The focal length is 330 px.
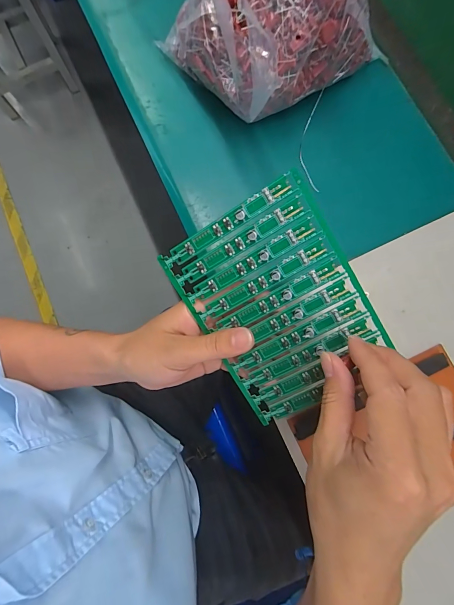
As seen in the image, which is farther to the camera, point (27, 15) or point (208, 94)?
point (27, 15)

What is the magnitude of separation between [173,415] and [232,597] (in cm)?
27.3

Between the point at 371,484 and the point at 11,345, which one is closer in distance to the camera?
the point at 371,484

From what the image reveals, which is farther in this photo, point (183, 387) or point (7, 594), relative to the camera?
point (183, 387)

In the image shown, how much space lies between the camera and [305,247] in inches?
9.19

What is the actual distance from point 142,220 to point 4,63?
84.5 centimetres

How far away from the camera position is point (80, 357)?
30.3cm

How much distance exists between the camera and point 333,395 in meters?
0.214

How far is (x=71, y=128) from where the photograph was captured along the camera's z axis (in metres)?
1.242

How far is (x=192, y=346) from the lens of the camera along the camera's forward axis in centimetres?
24.9

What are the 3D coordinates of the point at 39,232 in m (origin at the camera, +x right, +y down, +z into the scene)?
(-0.657, -0.245, 1.139)

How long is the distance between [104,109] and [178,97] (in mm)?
1053

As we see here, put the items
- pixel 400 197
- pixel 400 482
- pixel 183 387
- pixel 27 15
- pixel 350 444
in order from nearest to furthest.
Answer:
1. pixel 400 482
2. pixel 350 444
3. pixel 400 197
4. pixel 183 387
5. pixel 27 15

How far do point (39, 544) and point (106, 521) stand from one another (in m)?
0.077

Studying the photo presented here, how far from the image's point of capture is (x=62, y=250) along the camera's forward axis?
111.9 cm

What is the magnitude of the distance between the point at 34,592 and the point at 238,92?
43.6 cm

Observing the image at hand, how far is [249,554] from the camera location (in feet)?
1.537

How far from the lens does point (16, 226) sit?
1.139 metres

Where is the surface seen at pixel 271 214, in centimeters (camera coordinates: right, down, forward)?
(3.2, -6.3, 23.1)

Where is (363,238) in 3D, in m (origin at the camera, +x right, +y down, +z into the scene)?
(0.146, -0.069, 0.348)

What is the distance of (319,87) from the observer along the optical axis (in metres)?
0.349

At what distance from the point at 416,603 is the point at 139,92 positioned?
24.56 inches

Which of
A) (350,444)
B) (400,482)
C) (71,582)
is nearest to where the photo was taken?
(400,482)
